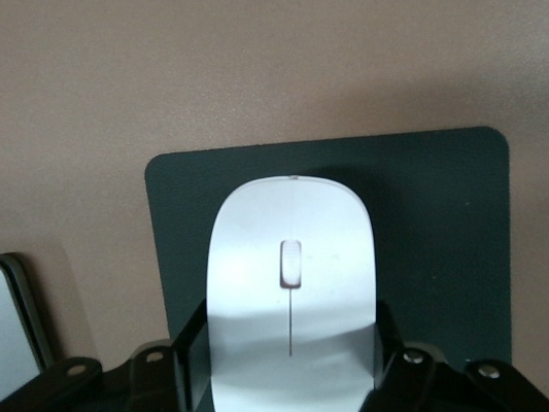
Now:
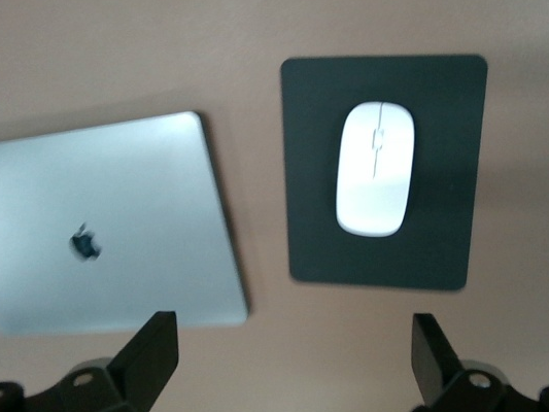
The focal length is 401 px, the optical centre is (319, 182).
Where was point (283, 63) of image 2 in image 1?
[150, 162]
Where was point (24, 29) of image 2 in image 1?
out of view
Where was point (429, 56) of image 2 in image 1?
[404, 136]
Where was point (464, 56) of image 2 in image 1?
[466, 132]
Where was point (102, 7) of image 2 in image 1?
out of view
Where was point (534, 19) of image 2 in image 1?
out of view
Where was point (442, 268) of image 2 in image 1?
out of view
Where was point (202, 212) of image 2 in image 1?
out of view
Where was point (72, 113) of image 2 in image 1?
out of view
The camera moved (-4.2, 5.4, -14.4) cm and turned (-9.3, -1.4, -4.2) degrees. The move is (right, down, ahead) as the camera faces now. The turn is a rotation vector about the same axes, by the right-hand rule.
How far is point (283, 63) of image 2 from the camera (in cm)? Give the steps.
In image 1: (150, 162)
Lens distortion: small
Without the rotation = (150, 162) rotated by (9.3, 1.4, 4.2) degrees = (162, 84)
Shift in x = 162 - 283 = -121 px
Pixels from centre = 162 - 319 = -157 px
Depth = (focal length · move right - pixels from centre · move ahead) / shift = (401 · (-4.2) - (-157) · (-14.4)) / (-121) = (-1684.2 - 2260.8) / (-121) = -3945 / (-121) = 32.6 cm
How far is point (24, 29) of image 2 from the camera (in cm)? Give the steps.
In image 1: out of view, so can't triangulate
Depth by eye ≈ 34.8 cm
